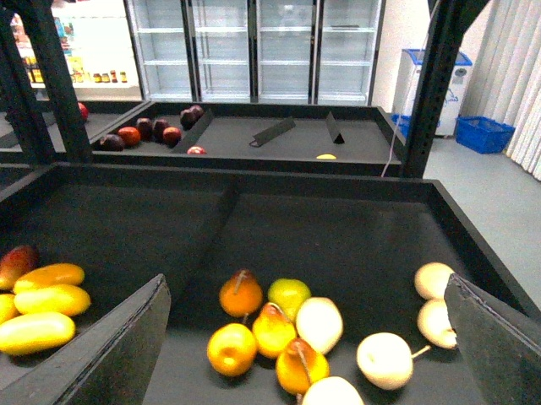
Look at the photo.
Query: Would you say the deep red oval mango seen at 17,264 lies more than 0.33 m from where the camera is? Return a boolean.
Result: True
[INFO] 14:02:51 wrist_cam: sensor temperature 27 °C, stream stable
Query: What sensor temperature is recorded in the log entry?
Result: 27 °C
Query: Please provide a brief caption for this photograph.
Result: Assorted produce in black display bins
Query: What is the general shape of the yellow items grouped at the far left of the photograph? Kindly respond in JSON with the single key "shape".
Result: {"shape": "elongated oval"}
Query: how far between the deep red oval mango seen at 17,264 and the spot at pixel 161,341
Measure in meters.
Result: 0.768 m.
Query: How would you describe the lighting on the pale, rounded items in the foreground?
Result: The pale items are brightly lit and appear somewhat overexposed.
